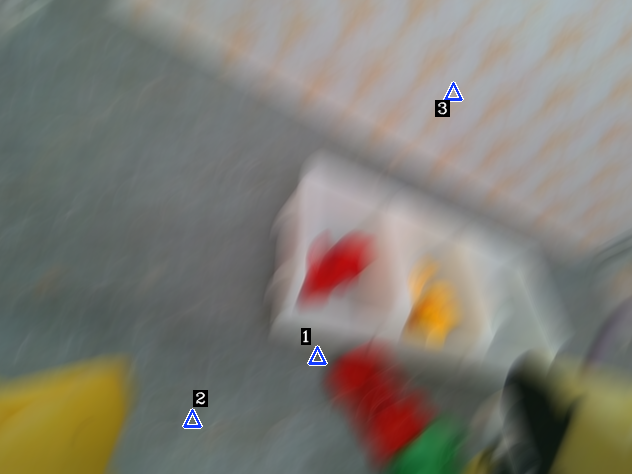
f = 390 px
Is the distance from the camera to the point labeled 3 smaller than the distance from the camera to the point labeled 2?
No.
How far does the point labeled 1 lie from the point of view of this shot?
15.5 inches.
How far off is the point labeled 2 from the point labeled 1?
5.3 inches.
